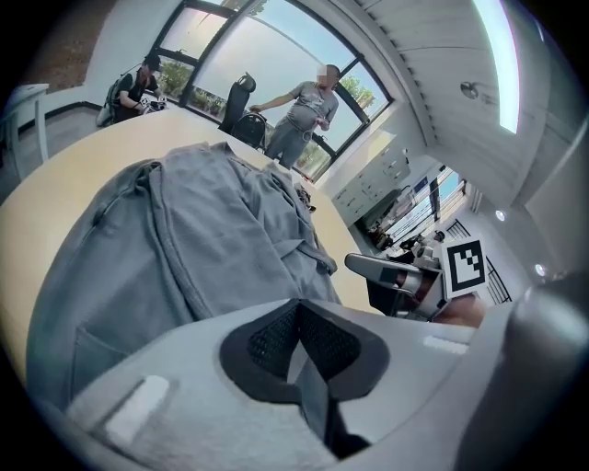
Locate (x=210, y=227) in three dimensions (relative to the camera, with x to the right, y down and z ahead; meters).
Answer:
(-0.133, -0.007, 0.195)

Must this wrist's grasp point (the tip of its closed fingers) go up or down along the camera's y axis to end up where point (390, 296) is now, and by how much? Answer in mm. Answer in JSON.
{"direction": "down", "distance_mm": 41}

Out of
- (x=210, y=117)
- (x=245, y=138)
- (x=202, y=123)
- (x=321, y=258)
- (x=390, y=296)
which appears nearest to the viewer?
(x=390, y=296)

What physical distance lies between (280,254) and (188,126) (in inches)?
22.26

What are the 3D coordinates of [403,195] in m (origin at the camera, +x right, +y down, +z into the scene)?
(2.287, -0.787, 2.480)

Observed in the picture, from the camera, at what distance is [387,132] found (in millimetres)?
1507

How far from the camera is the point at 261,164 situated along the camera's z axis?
1.745ft

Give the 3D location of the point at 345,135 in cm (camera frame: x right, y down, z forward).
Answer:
(84.1, -165.1, 201.4)

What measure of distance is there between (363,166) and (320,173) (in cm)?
88.1

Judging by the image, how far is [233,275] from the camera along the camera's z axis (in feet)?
0.581

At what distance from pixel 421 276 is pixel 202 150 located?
1.661 feet

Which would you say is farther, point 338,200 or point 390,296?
point 338,200

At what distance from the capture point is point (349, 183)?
188.3cm

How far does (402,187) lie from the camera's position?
2.535m

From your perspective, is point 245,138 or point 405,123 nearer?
point 245,138

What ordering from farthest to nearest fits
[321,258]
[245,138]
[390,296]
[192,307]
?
[245,138]
[321,258]
[390,296]
[192,307]

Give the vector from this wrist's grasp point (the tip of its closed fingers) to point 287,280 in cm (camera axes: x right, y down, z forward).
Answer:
(-2.3, 2.9, 12.1)

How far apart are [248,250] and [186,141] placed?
39.5 centimetres

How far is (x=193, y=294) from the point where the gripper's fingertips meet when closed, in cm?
12.8

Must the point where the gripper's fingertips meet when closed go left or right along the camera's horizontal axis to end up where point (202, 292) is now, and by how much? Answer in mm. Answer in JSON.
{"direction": "left", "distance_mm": 119}

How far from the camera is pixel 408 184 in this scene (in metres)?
2.569

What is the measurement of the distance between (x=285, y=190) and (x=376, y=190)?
2213 millimetres

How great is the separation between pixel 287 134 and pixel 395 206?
2.630m

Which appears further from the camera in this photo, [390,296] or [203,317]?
[390,296]

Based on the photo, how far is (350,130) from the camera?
1943 mm

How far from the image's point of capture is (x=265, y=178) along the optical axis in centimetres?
36.7

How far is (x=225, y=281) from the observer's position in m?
0.167
